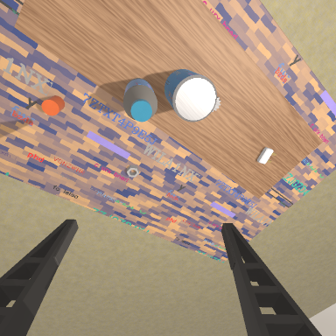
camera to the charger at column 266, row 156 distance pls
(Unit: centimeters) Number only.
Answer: 52
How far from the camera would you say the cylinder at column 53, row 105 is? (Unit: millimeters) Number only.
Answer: 366
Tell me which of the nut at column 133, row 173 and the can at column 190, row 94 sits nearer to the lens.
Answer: can
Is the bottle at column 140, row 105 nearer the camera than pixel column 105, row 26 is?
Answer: yes
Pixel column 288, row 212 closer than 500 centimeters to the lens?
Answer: yes
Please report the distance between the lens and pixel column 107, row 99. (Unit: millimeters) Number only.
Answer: 409
